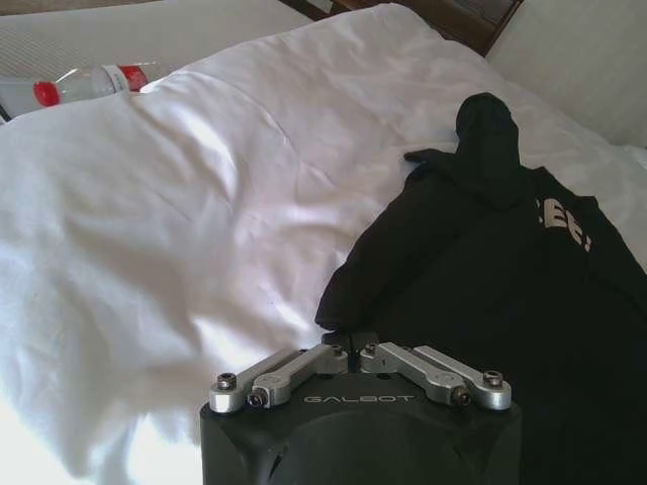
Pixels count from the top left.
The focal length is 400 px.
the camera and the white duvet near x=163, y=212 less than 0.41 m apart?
Yes
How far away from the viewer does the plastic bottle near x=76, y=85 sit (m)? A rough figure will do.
0.56 m, roughly.
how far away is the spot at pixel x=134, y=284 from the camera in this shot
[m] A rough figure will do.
0.25 m, roughly.
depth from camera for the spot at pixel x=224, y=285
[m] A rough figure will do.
I'd estimate 0.30 m.
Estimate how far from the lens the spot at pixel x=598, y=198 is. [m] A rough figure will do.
0.83 m from the camera.
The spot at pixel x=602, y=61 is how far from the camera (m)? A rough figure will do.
Estimated at 3.02 m.
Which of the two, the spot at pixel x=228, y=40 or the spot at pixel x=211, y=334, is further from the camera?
the spot at pixel x=228, y=40
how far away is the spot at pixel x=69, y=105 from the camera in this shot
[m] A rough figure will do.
Maybe 0.31 m.
